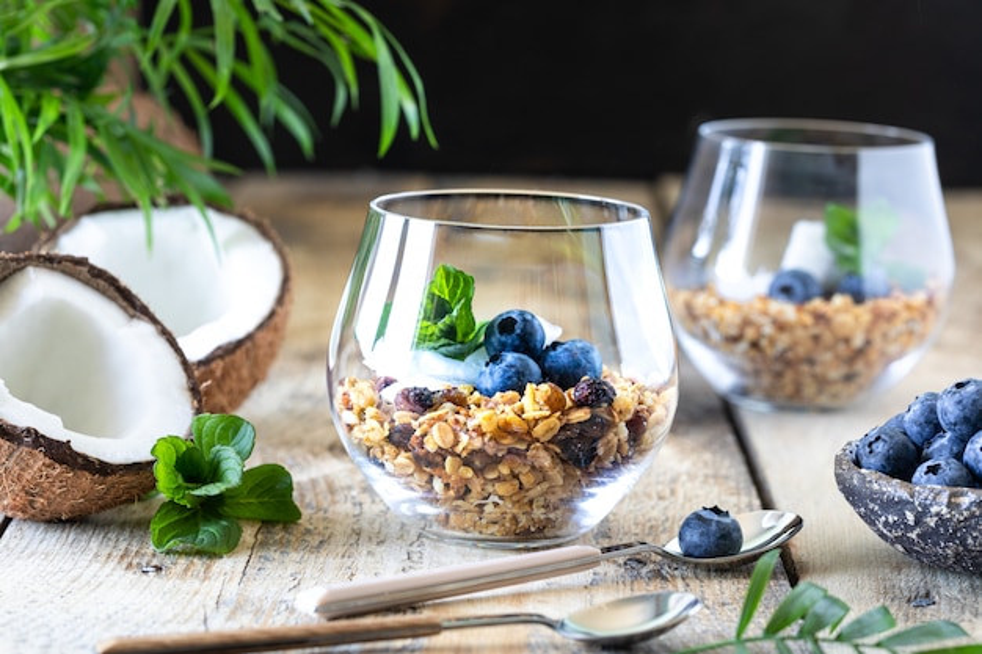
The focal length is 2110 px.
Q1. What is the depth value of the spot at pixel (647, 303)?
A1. 593 mm

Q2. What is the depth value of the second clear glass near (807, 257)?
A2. 740 mm

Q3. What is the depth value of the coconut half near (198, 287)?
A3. 731 mm

